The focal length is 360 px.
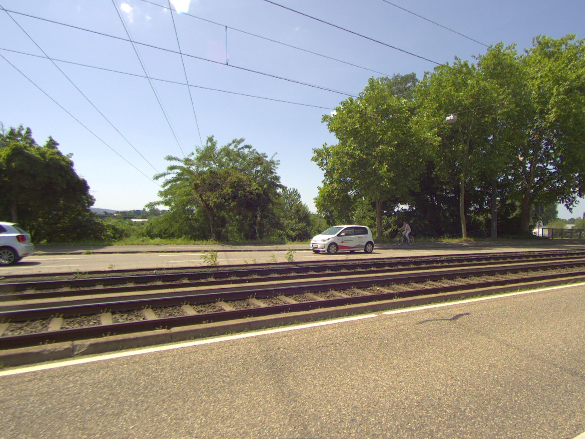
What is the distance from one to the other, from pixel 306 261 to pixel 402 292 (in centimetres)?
527

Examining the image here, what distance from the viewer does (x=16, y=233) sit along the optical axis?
12280 mm

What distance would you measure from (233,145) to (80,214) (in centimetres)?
1612

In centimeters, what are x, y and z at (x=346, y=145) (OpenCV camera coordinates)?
(366, -475, 2415)

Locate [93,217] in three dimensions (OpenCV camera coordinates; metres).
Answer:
(-13.58, -0.13, 24.84)

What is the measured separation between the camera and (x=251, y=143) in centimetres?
3824

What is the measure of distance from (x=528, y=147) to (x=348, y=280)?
37769 mm

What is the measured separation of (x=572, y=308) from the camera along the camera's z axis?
609 cm

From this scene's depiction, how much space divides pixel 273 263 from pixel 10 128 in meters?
22.5

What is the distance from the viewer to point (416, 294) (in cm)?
646

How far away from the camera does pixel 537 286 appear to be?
8031mm

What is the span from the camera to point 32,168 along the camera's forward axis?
18384 millimetres

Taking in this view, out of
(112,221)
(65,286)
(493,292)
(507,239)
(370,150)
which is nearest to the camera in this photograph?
(493,292)

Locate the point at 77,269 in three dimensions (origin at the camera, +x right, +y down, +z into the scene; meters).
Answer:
(-5.51, 1.23, 9.34)

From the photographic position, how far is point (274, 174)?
138ft

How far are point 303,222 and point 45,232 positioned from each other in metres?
47.3

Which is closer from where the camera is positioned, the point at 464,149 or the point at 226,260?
the point at 226,260

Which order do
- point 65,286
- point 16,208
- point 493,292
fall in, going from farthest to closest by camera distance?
point 16,208, point 65,286, point 493,292

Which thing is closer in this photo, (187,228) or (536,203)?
(187,228)

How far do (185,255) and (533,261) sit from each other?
45.8 ft

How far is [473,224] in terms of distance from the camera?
44.6 meters

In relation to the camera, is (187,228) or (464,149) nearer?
(464,149)

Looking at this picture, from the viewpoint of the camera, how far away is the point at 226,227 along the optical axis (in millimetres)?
37985
